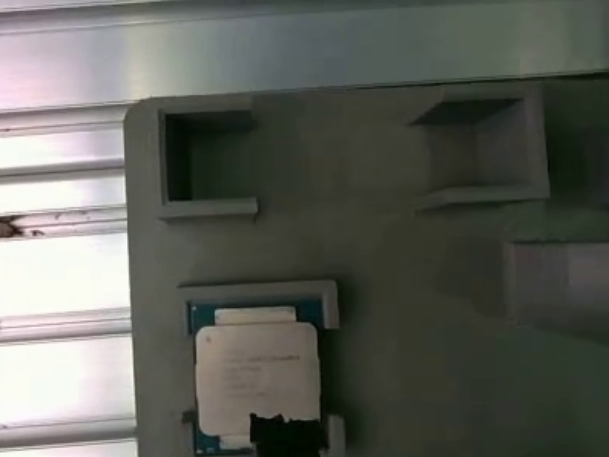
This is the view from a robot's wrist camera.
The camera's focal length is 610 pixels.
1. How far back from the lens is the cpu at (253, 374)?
It's 8.4 in away.
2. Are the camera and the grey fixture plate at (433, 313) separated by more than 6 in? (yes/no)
Yes
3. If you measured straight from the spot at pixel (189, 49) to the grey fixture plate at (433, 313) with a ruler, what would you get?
About 5.4 in.
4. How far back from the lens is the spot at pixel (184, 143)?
Close to 8.6 in.
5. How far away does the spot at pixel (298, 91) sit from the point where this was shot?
Looks like 9.3 in.
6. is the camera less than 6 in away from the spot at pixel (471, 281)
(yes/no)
No
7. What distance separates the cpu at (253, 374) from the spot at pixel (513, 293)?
About 4.0 in.
